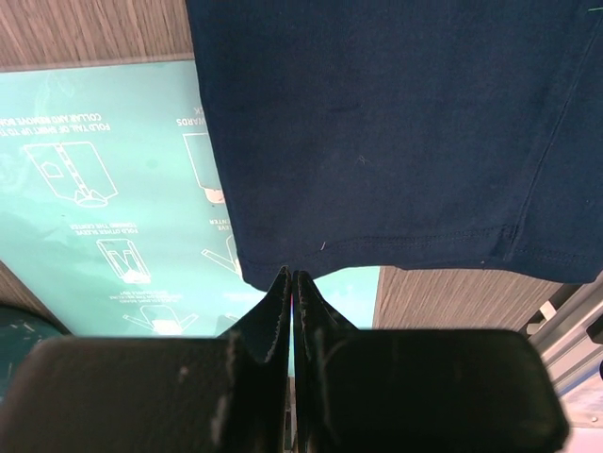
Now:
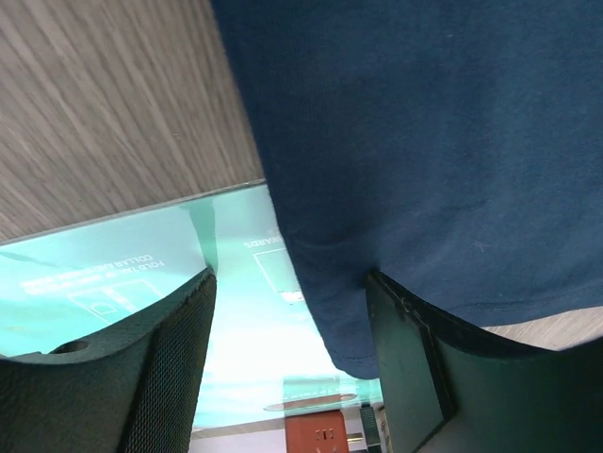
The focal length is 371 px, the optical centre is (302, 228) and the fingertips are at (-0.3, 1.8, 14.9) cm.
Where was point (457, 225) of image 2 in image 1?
[341, 128]
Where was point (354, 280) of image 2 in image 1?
[261, 172]
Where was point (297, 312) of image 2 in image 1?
[218, 218]
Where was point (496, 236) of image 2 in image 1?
[376, 154]
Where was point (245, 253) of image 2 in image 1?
[176, 132]
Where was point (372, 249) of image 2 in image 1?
[275, 144]
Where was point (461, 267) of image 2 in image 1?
[352, 189]
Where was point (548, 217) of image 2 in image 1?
[414, 142]
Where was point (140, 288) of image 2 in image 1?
[87, 152]
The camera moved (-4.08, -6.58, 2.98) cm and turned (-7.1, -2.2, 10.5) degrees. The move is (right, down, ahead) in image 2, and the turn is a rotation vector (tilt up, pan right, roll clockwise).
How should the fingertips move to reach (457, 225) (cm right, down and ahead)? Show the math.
Same point in image 1: (341, 128)
Lens distortion: small
With the camera's turn undone = (341, 128) rotated by (7.1, 2.2, -10.5) degrees = (333, 69)
Shift in y = 69 - 225 = -156 px
Pixels from centre = 69 - 228 = -159 px
Depth = (focal length · move down - pixels from centre · move ahead) / shift = (371 · (-6.58) - (-159) · 2.98) / (-156) = (-2441.18 - (-473.82)) / (-156) = -1967.36 / (-156) = 12.6 cm
Right of the camera = (x - centre x) · depth / focal length = (457 - 302) · 12.6 / 371 = 5.3 cm
Down from the camera = (y - centre y) · depth / focal length = (225 - 228) · 12.6 / 371 = -0.1 cm
Offset = (right, down, depth) - fingertips = (5.3, -0.1, 12.6) - (-0.3, 1.8, 14.9) = (5.6, -1.9, -2.3) cm
Would the fingertips close on that exact spot? no
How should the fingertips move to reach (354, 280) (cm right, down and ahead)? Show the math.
Same point in image 1: (261, 172)
Lens distortion: small
With the camera's turn undone = (261, 172) rotated by (7.1, 2.2, -10.5) degrees = (260, 132)
Shift in y = 132 - 280 = -148 px
Pixels from centre = 132 - 228 = -96 px
Depth = (focal length · move down - pixels from centre · move ahead) / shift = (371 · (-6.58) - (-96) · 2.98) / (-148) = (-2441.18 - (-286.08)) / (-148) = -2155.1 / (-148) = 14.6 cm
Right of the camera = (x - centre x) · depth / focal length = (354 - 302) · 14.6 / 371 = 2.0 cm
Down from the camera = (y - centre y) · depth / focal length = (280 - 228) · 14.6 / 371 = 2.0 cm
Offset = (right, down, depth) - fingertips = (2.0, 2.0, 14.6) - (-0.3, 1.8, 14.9) = (2.3, 0.2, -0.3) cm
Would the fingertips close on that exact spot? maybe
